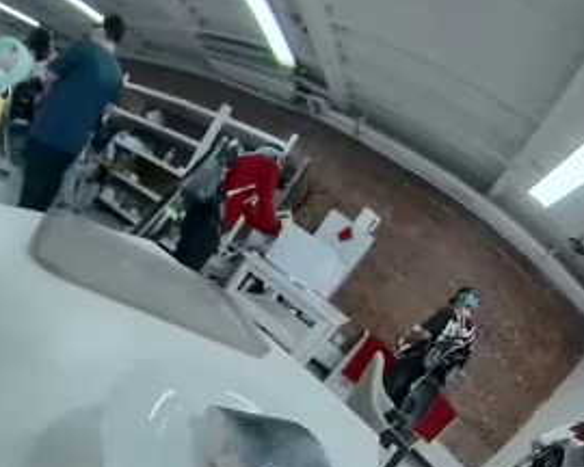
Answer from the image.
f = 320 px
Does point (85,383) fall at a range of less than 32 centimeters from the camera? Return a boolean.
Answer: True
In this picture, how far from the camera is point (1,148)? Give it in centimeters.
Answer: Around 213.8 centimeters
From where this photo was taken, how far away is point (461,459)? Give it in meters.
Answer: Around 3.236 meters
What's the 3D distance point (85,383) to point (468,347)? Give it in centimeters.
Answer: Around 282.5 centimeters
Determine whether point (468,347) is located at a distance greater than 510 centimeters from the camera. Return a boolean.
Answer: False
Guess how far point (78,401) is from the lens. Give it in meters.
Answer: Around 0.150 meters
